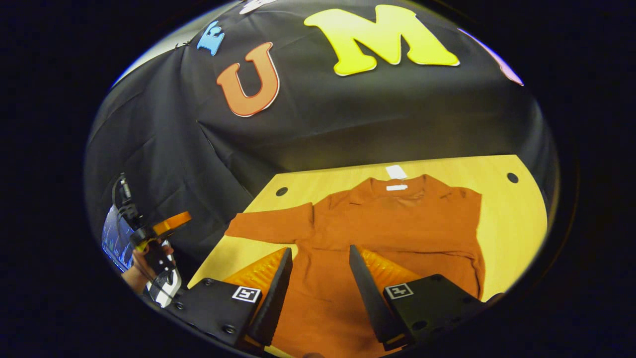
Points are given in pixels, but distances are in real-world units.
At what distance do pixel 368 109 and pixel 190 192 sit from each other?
991mm

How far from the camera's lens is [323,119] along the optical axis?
470 millimetres

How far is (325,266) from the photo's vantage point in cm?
29.6

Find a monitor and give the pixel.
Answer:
(112, 239)

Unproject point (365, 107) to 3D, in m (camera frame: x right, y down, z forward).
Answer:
(0.134, -0.243, 0.395)

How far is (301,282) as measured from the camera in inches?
10.78

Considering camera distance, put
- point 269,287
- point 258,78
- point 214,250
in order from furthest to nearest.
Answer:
point 214,250
point 258,78
point 269,287

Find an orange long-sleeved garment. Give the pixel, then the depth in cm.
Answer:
(398, 223), 30.9 cm

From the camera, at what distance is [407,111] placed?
0.354 metres

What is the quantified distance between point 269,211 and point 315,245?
0.283m

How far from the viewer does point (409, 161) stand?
497 mm

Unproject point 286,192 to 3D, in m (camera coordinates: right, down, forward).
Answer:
(-0.127, 0.043, 0.631)

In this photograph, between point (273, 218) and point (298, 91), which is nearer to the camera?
point (298, 91)

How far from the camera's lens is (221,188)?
2.623 ft

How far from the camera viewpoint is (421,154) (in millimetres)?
450

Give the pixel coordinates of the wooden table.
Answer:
(517,218)

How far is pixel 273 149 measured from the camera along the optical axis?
634mm

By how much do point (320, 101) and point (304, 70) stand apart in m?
0.125

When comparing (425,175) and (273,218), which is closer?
(425,175)

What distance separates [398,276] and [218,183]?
941 millimetres
